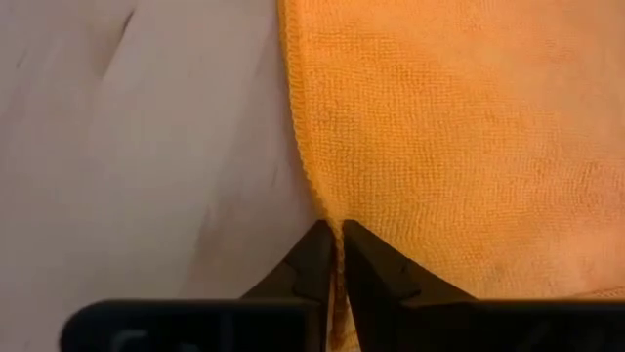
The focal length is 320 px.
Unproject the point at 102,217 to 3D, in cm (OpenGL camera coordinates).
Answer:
(-6.2, -1.2, -9.3)

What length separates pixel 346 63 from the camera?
12.0cm

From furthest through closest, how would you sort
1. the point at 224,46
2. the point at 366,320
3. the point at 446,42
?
1. the point at 446,42
2. the point at 224,46
3. the point at 366,320

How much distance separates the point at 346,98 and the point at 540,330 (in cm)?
9.3

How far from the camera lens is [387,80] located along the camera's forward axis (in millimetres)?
121

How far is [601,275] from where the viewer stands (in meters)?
0.13

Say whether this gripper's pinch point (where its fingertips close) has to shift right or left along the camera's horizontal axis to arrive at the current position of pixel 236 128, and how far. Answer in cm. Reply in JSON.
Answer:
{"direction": "left", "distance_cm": 3.5}

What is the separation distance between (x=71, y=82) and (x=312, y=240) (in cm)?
8.8

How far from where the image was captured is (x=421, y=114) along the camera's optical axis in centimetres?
12.1

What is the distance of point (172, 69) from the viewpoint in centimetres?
10.4

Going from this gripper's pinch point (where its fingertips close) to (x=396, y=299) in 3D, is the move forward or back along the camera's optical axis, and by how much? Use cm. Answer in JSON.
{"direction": "back", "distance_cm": 4.7}

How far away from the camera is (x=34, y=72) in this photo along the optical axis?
0.10m

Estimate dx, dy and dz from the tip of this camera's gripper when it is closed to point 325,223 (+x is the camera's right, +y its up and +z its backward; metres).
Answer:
(-0.006, 0.004, 0.006)

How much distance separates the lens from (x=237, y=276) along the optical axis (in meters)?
0.10

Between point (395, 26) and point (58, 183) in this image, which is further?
point (395, 26)

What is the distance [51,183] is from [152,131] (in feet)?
0.10

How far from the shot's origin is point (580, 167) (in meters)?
0.13

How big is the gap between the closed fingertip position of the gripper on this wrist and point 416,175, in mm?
35

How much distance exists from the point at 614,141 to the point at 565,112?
0.084ft

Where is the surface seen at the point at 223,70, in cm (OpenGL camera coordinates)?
(-3.0, 3.6, -10.8)

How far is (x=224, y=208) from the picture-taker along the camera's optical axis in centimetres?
10.1

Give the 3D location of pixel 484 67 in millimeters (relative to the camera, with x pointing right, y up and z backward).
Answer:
(72, 45, -131)

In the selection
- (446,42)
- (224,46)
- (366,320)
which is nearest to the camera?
(366,320)

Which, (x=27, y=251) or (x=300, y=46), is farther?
(x=300, y=46)

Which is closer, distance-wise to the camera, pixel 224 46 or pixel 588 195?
pixel 224 46

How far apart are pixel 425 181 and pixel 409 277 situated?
57 millimetres
